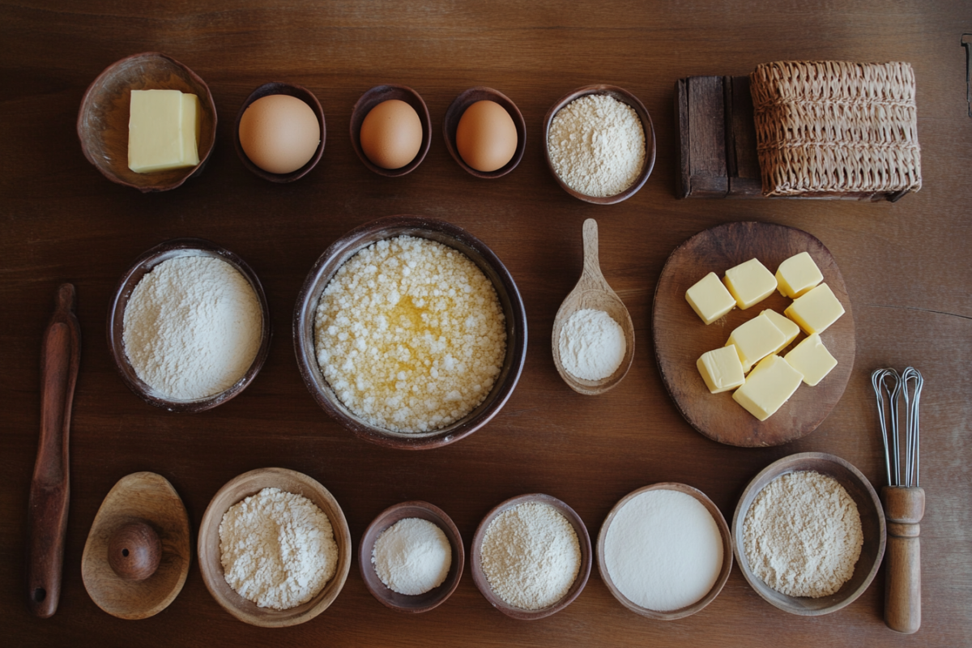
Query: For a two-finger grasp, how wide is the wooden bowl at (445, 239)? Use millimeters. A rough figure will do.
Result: It measures about 172 millimeters.
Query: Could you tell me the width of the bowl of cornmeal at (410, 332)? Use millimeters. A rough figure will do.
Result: I'd say 182 millimeters.
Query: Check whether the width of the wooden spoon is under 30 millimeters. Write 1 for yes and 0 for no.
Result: 0
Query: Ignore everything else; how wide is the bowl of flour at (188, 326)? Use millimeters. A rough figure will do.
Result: Best guess: 133 millimeters.
